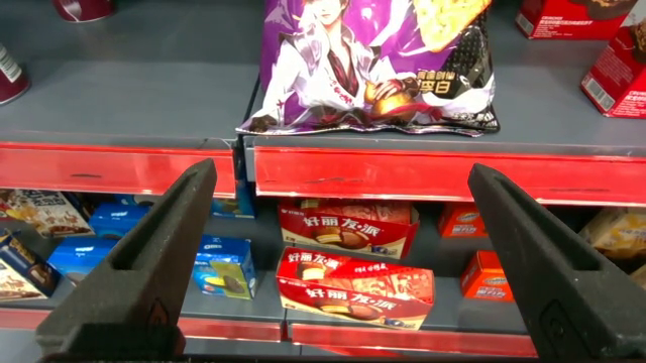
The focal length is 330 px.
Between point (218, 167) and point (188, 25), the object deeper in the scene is point (188, 25).
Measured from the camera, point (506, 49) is 13.3 inches away.
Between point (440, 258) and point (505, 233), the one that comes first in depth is point (505, 233).
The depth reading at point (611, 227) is 21.5 inches.
